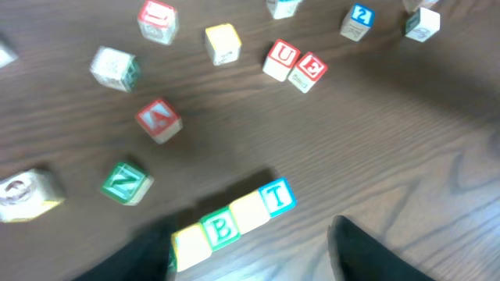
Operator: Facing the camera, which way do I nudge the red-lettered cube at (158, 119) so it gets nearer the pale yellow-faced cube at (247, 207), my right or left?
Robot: left
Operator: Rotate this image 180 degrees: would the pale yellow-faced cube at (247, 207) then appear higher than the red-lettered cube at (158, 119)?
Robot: yes
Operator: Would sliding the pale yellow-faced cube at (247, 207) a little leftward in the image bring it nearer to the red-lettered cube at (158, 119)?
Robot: yes
